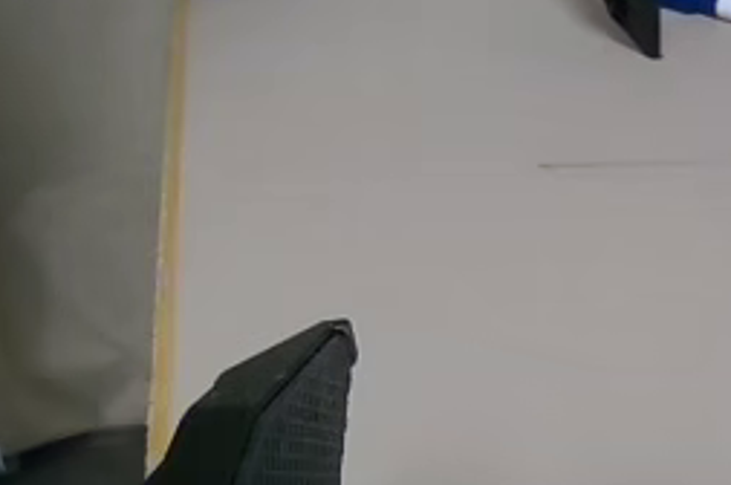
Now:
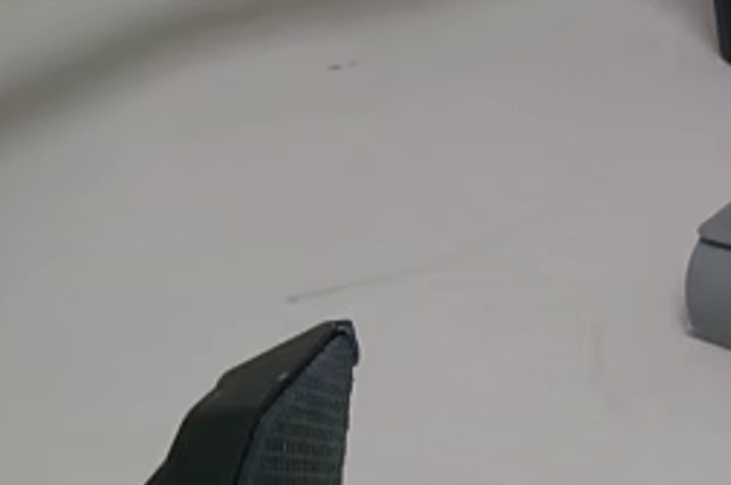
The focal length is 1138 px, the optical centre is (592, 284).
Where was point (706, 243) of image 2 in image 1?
out of view
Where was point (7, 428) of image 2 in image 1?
[264, 236]
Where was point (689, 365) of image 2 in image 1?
out of view
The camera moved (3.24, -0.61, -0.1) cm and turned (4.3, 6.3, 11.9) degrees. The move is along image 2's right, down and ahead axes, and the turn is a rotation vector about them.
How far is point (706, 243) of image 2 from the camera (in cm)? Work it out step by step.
In image 1: out of view, so can't triangulate
Estimated depth ≈ 27.1 cm
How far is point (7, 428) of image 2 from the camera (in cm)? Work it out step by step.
In image 1: (264, 236)
Lens distortion: too large to triangulate
Estimated depth ≈ 28.4 cm
